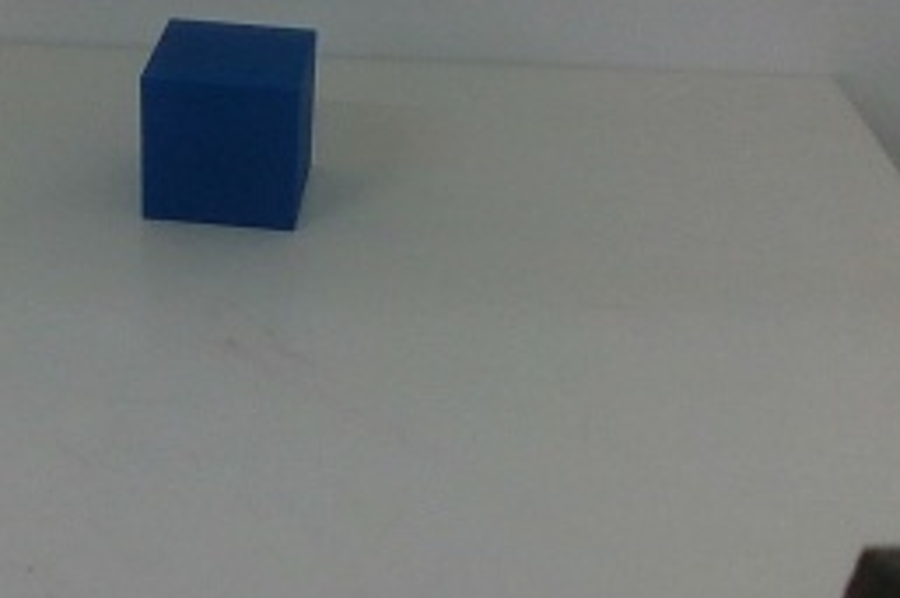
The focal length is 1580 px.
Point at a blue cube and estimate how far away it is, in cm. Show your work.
Location: (222, 124)
Edges: (218, 227), (232, 24)
Apparent size = √((232 - 218)² + (227 - 24)²) = 203 px
Actual size ≈ 6.7 cm
Depth = focal length · actual size / apparent size = 1580 · 6.7 / 203 = 52.1 cm
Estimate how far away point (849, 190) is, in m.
0.552
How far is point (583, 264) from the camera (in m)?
0.500
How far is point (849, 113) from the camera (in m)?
0.607
